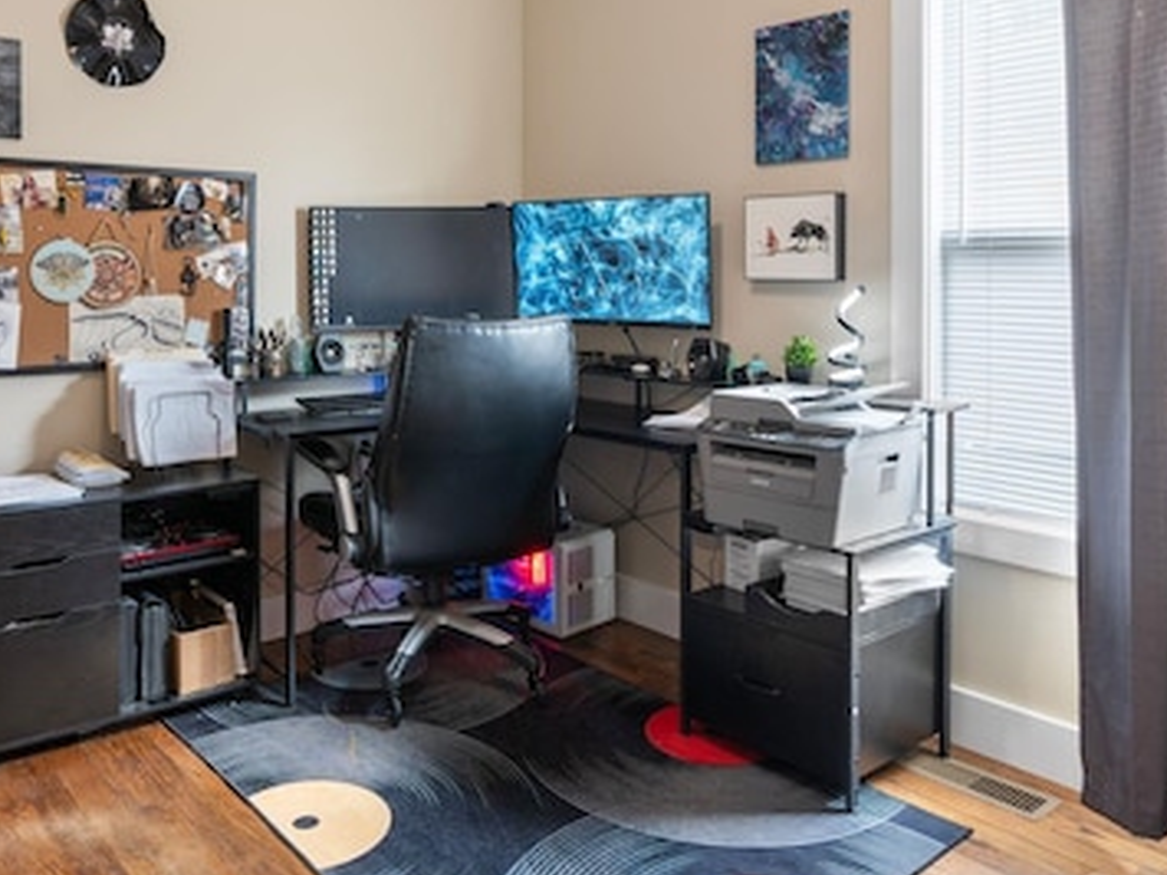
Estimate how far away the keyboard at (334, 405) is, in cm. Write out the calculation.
Edges: (299, 406), (383, 401)
Real size ~ 26.4 cm
Apparent size = sqrt((383 - 299)**2 + (406 - 401)**2) = 84 px
Focal length ~ 1000 px
Depth = focal length * real size / apparent size = 1000 * 26.4 / 84 = 314.3 cm
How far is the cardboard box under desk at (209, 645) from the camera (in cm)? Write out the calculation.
Edges: (170, 677), (244, 656)
Real size ~ 21.3 cm
Apparent size = sqrt((244 - 170)**2 + (677 - 656)**2) = 77 px
Depth = focal length * real size / apparent size = 1000 * 21.3 / 77 = 276.6 cm
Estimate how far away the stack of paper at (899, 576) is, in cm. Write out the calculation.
Edges: (859, 593), (952, 567)
Real size ~ 22.5 cm
Apparent size = sqrt((952 - 859)**2 + (593 - 567)**2) = 97 px
Depth = focal length * real size / apparent size = 1000 * 22.5 / 97 = 232.0 cm
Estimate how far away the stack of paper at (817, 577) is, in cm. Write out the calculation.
Edges: (782, 581), (846, 581)
Real size ~ 14.6 cm
Apparent size = 846 - 782 = 64 px
Depth = focal length * real size / apparent size = 1000 * 14.6 / 64 = 228.1 cm
